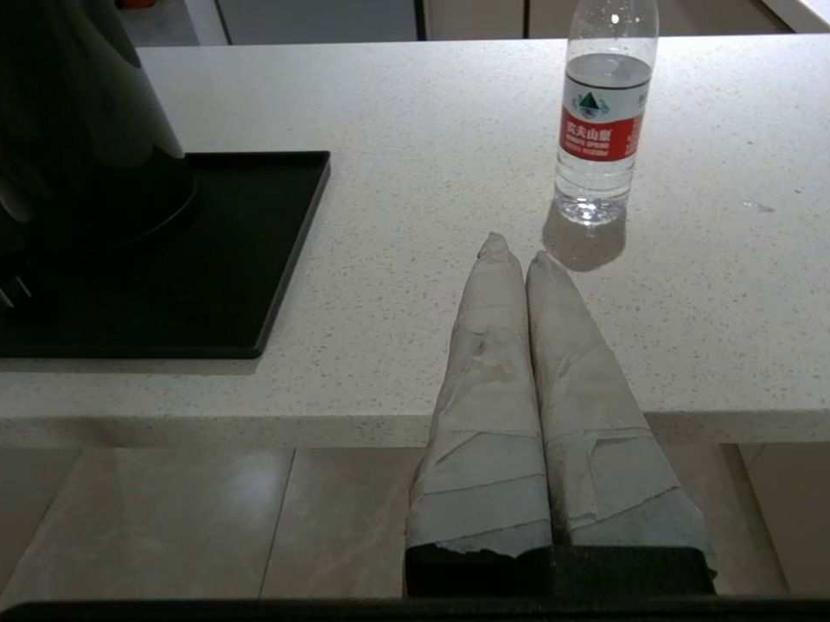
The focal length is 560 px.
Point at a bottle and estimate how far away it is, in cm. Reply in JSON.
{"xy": [613, 33], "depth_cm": 36.3}
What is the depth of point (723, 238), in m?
0.447
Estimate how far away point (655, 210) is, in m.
0.474
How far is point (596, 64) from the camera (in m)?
0.376
